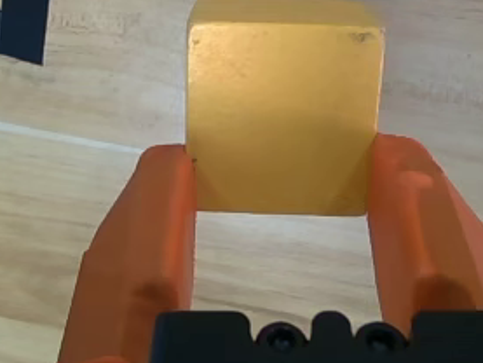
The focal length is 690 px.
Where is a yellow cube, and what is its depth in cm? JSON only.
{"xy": [281, 67], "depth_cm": 14.0}
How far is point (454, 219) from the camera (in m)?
0.114
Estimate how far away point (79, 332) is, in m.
0.096
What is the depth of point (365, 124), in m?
0.144
